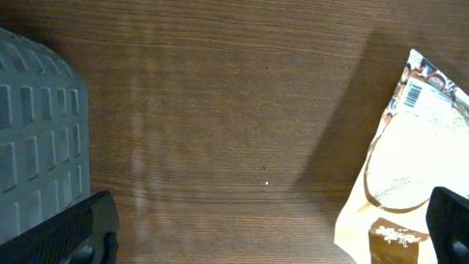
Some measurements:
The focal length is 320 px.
Please say distance from gripper finger tip until the grey crate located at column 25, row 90. (in cm) Just the number. 21.1
